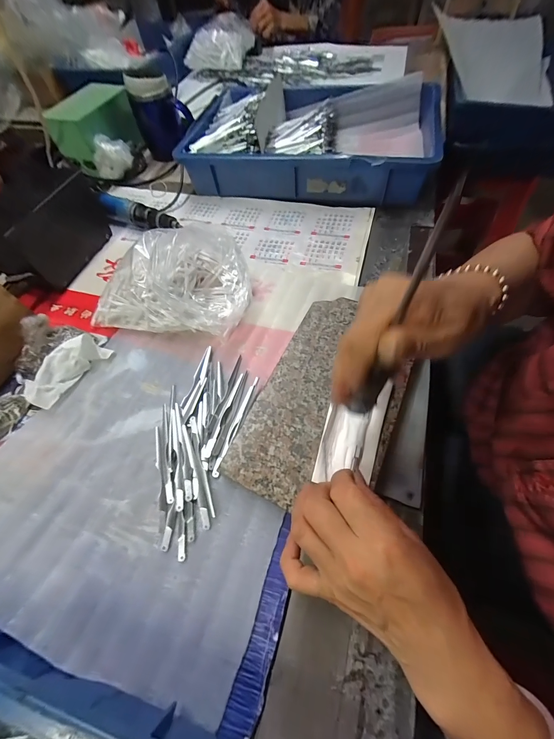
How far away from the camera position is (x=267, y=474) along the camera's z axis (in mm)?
258

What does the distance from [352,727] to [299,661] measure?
0.155ft

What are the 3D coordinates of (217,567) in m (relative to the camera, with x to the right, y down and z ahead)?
(-0.052, 0.174, 0.251)

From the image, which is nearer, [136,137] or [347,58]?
[136,137]

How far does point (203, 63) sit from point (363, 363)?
1257 millimetres

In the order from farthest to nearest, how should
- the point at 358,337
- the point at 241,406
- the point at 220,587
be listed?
the point at 241,406
the point at 220,587
the point at 358,337

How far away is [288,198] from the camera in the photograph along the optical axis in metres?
0.51

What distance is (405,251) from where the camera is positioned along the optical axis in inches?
16.70

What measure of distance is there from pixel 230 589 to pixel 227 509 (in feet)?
0.20

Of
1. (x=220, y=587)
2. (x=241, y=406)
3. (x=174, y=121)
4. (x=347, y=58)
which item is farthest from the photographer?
(x=347, y=58)

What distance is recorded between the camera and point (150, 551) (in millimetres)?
263

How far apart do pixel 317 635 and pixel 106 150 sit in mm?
806

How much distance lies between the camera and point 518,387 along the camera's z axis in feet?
0.96

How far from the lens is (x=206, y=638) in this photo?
227mm

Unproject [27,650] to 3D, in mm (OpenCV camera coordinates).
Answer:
(-190, 214, 218)

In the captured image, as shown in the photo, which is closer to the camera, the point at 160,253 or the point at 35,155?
the point at 160,253

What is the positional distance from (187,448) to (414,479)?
0.737ft

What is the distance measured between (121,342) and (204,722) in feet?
1.23

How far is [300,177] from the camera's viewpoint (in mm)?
473

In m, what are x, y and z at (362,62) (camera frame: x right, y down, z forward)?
(0.255, -0.920, 0.858)

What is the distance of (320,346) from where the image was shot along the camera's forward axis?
32.2 cm

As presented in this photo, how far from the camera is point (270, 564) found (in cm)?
25.0
